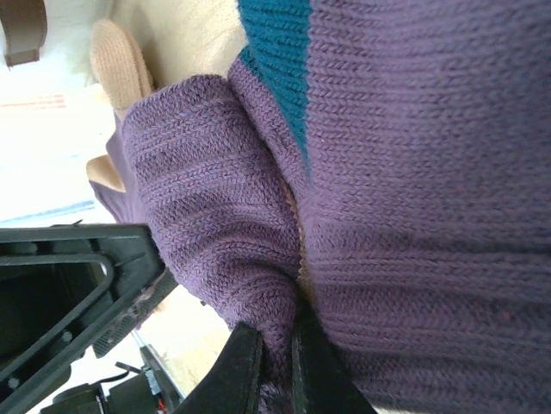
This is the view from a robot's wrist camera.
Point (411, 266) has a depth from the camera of 6 cm.
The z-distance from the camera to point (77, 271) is 13 cm.
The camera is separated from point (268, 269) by 8 cm.
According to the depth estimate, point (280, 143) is 9 cm from the camera.
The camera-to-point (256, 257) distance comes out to 9 cm.
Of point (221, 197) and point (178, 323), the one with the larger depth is point (178, 323).
